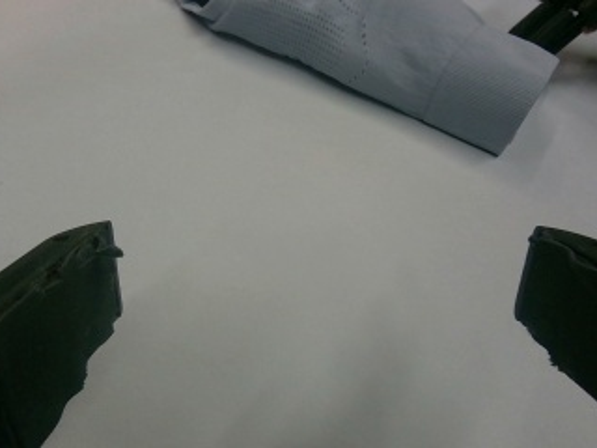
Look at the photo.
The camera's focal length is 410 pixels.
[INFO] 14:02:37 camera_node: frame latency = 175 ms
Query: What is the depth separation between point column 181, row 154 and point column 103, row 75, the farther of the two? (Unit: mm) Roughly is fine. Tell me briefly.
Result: Approximately 45 millimetres.
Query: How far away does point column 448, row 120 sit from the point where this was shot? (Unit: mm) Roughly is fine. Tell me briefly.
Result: It's about 263 millimetres away.
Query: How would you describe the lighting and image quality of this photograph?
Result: Dim, with soft, slightly grainy detail
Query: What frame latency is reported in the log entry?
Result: The reported frame latency is 175 ms.
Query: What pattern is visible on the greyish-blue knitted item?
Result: It has rows of small dots or perforations, along with a finely ribbed band at one end.
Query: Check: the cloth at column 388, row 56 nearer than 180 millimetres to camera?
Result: no
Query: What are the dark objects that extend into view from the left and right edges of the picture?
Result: They appear to be the fingers of the gripper.
